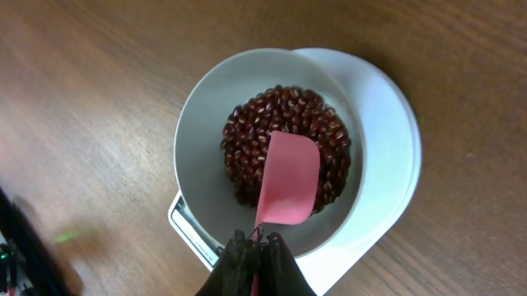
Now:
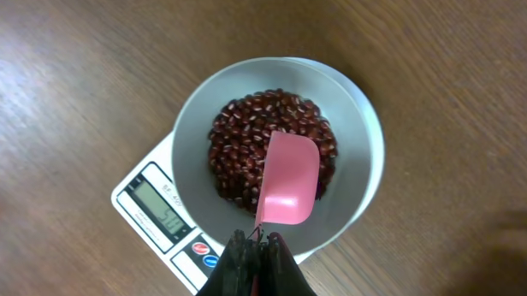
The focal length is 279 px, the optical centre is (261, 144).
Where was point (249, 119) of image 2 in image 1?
[254, 122]
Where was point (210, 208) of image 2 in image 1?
[223, 213]
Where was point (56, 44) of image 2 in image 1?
[125, 97]
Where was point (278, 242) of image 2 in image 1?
on the gripper
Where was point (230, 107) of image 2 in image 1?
[235, 113]
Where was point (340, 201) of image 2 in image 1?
[350, 192]
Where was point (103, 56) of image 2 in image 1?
[154, 97]
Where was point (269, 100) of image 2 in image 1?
[270, 99]
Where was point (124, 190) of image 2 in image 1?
[175, 208]
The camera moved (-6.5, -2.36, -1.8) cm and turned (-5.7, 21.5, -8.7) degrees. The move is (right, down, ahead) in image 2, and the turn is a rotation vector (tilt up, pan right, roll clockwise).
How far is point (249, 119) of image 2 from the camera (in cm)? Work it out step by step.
In image 1: (254, 122)
Lens distortion: small
With the camera's turn undone = (254, 122) rotated by (5.7, -21.5, 8.7) degrees = (149, 81)
Shift in x = 149 − 249 = -100 px
Pixels from centre = 149 − 261 = -112 px
Depth = (focal length × move right − pixels from centre × move ahead) ÷ shift = (279 × (-6.5) − (-112) × (-1.8)) ÷ (-100) = (-1813.5 − 201.6) ÷ (-100) = -2015.1 ÷ (-100) = 20.2 cm
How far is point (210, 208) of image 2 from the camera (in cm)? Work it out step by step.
In image 1: (223, 213)
Lens distortion: small
With the camera's turn undone = (223, 213) rotated by (5.7, -21.5, 8.7) degrees = (97, 176)
Shift in x = 97 − 210 = -113 px
Pixels from centre = 97 − 261 = -164 px
Depth = (focal length × move right − pixels from centre × move ahead) ÷ shift = (279 × (-6.5) − (-164) × (-1.8)) ÷ (-113) = (-1813.5 − 295.2) ÷ (-113) = -2108.7 ÷ (-113) = 18.7 cm
